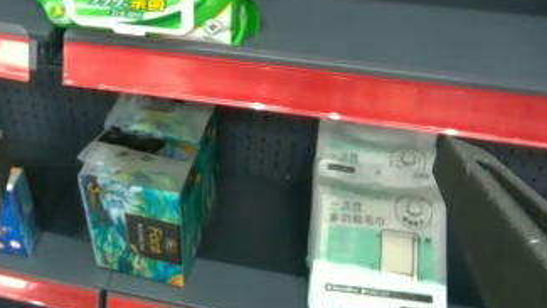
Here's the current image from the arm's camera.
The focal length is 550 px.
For point x=95, y=79 versus point x=192, y=143, closer to the camera is point x=95, y=79.
In this image, the depth of point x=463, y=108 is roughly 47.1 centimeters.
For point x=275, y=285 versus point x=189, y=42, closer to the camera is point x=189, y=42.
Point x=315, y=61 appears at a camera distance of 46.5 centimeters.
In the real scene, point x=189, y=42 and point x=275, y=285 are separated by 40.9 centimeters, point to point.
